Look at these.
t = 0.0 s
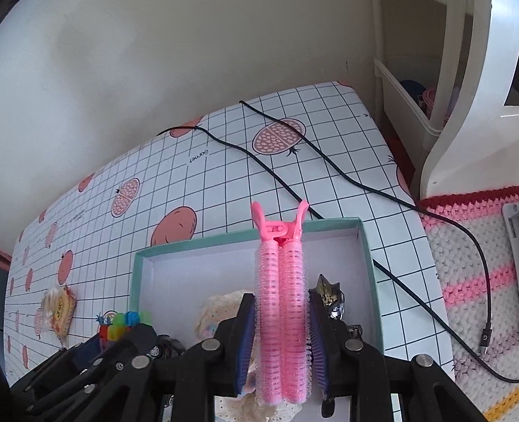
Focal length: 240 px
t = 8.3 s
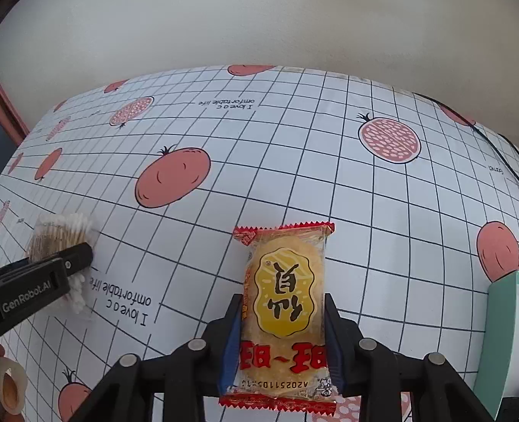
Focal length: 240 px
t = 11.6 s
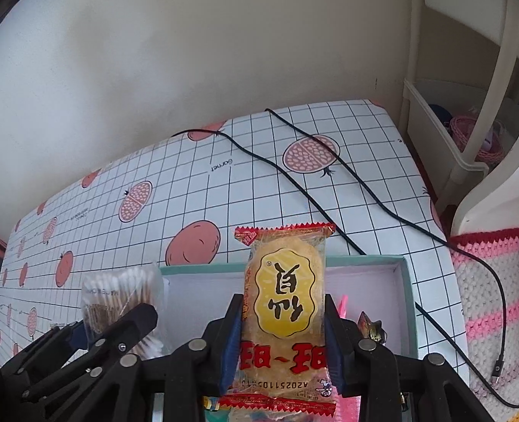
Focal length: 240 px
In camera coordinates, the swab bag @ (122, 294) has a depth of 125 mm.
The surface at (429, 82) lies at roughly 288 mm from the camera.
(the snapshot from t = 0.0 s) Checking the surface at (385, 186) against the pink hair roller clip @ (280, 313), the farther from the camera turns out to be the surface at (385, 186).
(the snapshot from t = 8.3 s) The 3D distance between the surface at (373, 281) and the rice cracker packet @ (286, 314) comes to 64 mm.
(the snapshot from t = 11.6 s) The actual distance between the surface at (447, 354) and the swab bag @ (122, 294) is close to 257 mm.
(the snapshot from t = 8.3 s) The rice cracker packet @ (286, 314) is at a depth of 92 mm.
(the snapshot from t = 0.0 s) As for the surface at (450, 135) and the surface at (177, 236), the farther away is the surface at (177, 236).
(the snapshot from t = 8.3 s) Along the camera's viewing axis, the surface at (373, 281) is 122 mm out.
